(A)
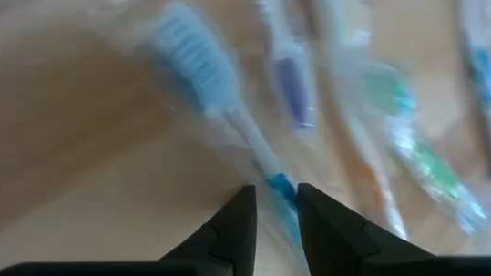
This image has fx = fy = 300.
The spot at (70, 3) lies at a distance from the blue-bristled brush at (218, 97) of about 0.046 m.
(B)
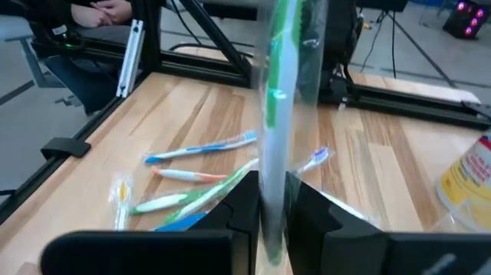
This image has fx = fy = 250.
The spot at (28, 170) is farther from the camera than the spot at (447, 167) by 0.866 m.
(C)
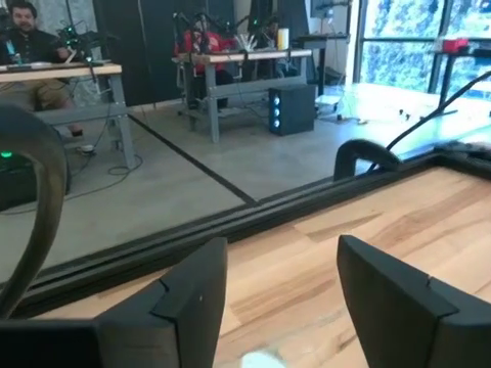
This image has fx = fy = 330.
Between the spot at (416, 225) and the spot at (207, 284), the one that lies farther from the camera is the spot at (416, 225).
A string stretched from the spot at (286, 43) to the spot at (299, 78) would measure 0.391 m.
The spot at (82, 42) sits 2.782 m from the camera.
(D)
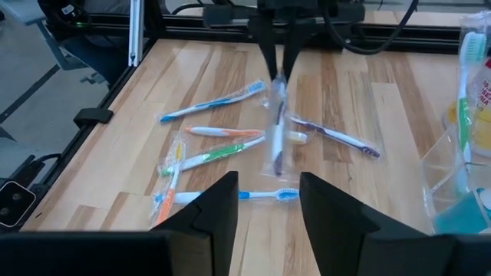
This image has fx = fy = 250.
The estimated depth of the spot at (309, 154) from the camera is 0.354 m.
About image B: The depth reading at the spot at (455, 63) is 3.035 m.
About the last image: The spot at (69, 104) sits 1.627 m from the camera.
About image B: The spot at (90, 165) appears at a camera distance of 0.345 m.
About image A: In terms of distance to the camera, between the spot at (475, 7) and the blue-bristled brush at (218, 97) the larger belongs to the spot at (475, 7).
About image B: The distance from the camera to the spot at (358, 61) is 2.804 m.
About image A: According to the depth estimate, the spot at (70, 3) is 0.073 m from the camera.
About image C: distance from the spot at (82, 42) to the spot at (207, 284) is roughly 3.251 m
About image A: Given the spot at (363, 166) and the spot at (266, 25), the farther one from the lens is the spot at (363, 166).
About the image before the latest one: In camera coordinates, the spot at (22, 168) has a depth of 2.307 m.
